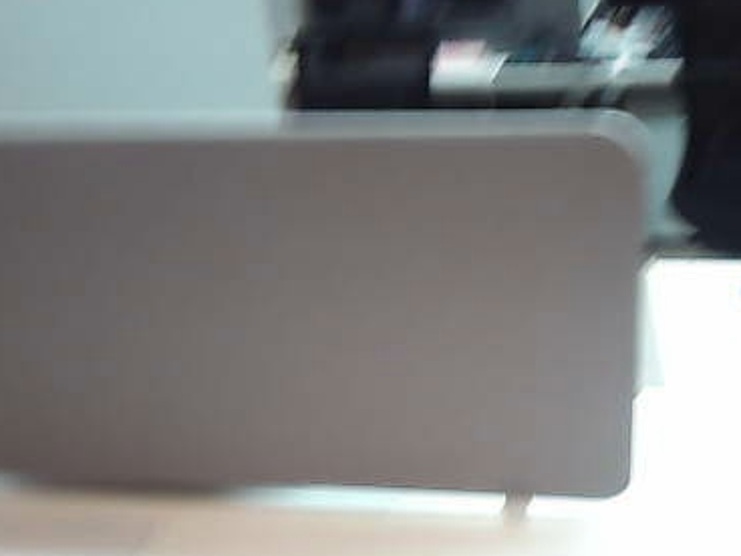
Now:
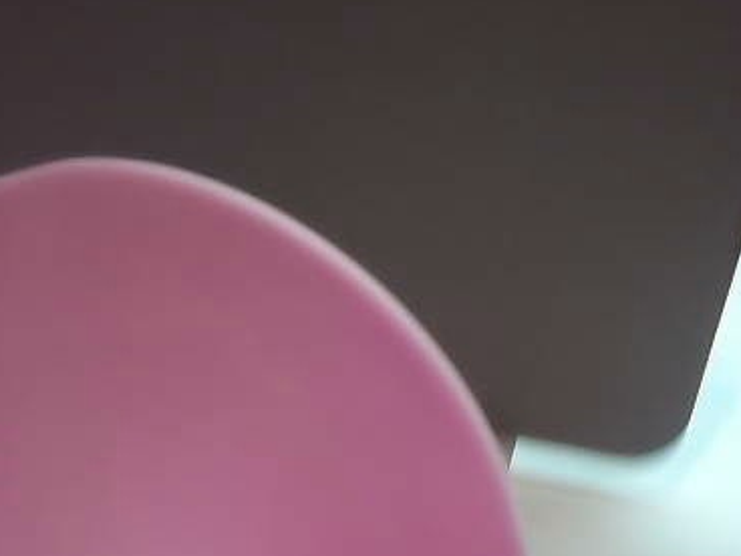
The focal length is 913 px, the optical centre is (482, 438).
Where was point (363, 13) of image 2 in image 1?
[391, 272]
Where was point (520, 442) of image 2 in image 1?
[528, 497]
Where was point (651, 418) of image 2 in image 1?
[607, 470]
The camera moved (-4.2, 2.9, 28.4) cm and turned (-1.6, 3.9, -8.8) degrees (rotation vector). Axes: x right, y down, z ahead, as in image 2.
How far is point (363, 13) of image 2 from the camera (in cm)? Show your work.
Same point in image 1: (391, 272)
Lens distortion: small
Without the rotation = (391, 272) rotated by (1.6, -3.9, 8.8) degrees = (356, 227)
Shift in y = 227 − 13 = 214 px
Pixels from centre = 227 − 438 = -211 px
Depth = (focal length × move down − pixels from centre × move ahead) / shift = (913 × 2.9 − (-211) × 28.4) / 214 = (2647.7 − (-5992.4)) / 214 = 8640.1 / 214 = 40.4 cm
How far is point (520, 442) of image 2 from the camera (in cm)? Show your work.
Same point in image 1: (528, 497)
Lens distortion: small
Without the rotation = (528, 497) rotated by (1.6, -3.9, 8.8) degrees = (458, 473)
Shift in x = 458 − 520 = -62 px
Pixels from centre = 458 − 482 = -24 px
Depth = (focal length × move right − pixels from centre × move ahead) / shift = (913 × (-4.2) − (-24) × 28.4) / (-62) = (-3834.6 − (-681.6)) / (-62) = -3153 / (-62) = 50.9 cm
